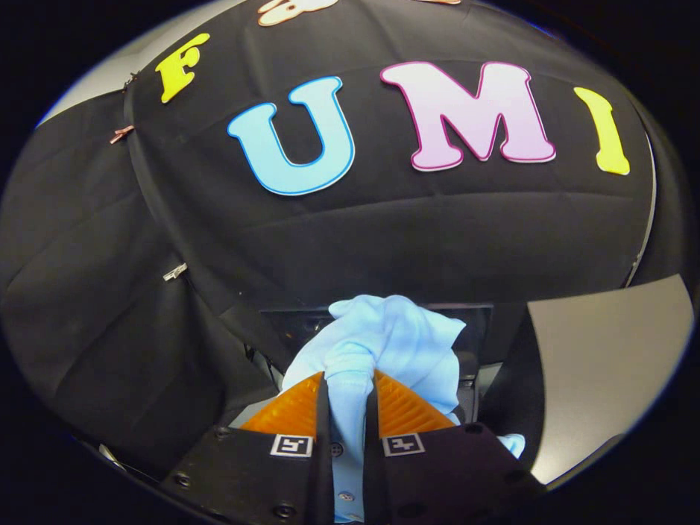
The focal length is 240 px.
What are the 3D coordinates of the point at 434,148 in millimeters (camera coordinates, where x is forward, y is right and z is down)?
(445, 177, -278)

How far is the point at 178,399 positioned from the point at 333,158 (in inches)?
44.45

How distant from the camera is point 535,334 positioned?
195 millimetres

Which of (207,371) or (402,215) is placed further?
(207,371)

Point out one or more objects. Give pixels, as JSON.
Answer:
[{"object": "pale blue cloth", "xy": [389, 344]}]

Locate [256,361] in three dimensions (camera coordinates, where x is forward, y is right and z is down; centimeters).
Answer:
(108.8, -47.7, 57.3)

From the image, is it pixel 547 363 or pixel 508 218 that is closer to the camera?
pixel 547 363

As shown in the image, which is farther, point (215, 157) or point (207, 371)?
point (207, 371)

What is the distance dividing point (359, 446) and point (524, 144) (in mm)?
621

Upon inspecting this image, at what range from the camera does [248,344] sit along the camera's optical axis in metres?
0.989

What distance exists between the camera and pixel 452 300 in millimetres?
660

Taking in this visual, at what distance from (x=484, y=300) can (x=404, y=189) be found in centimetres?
42.7

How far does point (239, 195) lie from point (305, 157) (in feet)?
0.754

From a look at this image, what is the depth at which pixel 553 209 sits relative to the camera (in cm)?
42.9

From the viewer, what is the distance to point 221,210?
0.651 metres

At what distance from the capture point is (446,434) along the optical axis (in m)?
0.059

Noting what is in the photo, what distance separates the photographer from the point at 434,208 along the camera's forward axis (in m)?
0.524

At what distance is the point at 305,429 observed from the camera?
73 millimetres
